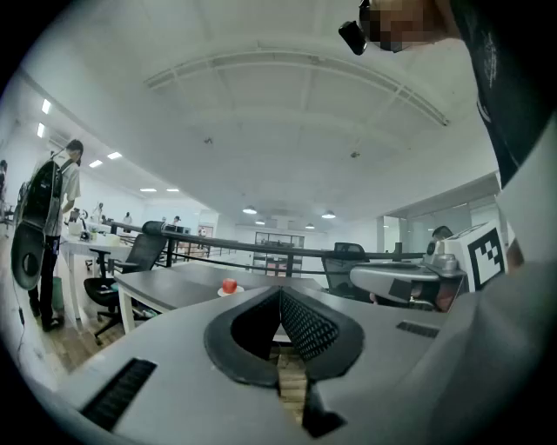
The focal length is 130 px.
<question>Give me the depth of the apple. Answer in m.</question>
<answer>It's about 0.57 meters away.</answer>
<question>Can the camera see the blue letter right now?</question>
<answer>No</answer>
